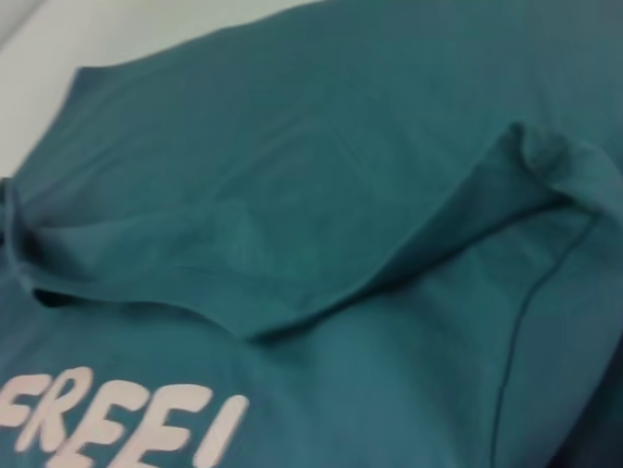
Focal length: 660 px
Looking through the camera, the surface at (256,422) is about 28.5 cm away.
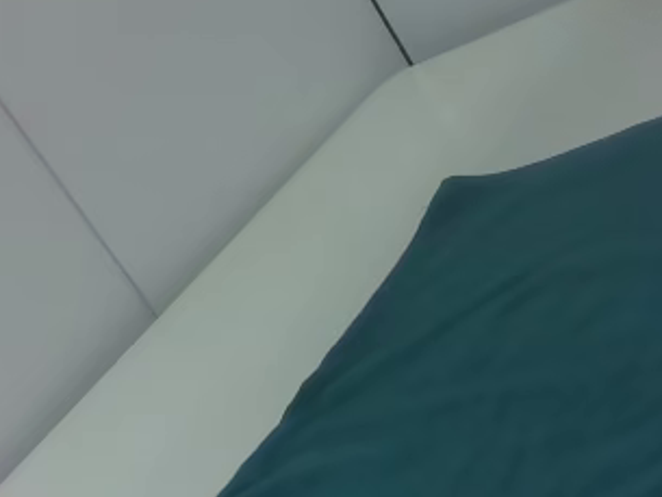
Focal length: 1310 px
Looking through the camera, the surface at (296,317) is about 83.2 cm away.
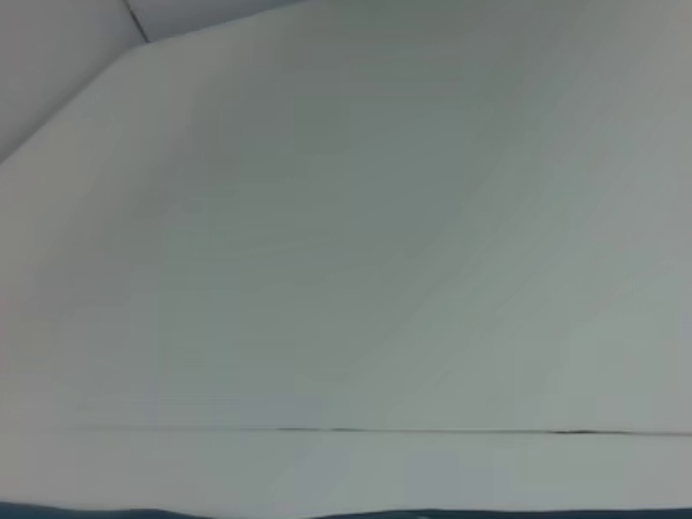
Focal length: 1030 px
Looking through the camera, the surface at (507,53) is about 73.5 cm away.
